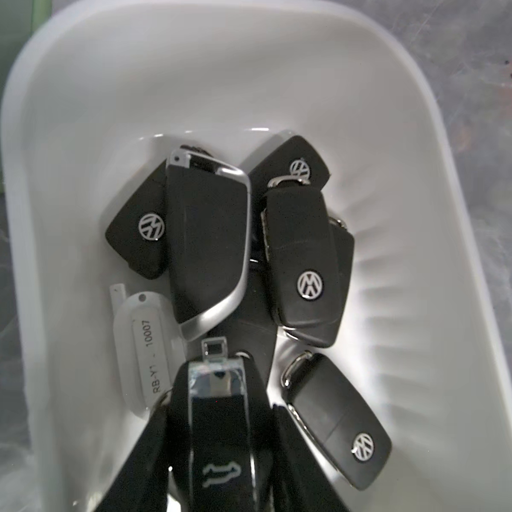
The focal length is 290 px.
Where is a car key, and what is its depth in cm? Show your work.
Location: (219, 443)
Opposite edges: (168, 424), (272, 424)
Apparent size = 272 − 168 = 104 px
Real size ≈ 3.0 cm
Distance from the camera = focal length × real size / apparent size = 290 × 3.0 / 104 = 8.4 cm
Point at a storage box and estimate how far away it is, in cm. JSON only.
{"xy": [405, 199], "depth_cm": 13.8}
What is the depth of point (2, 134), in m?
0.080
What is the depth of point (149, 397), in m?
0.128
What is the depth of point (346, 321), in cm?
17.1
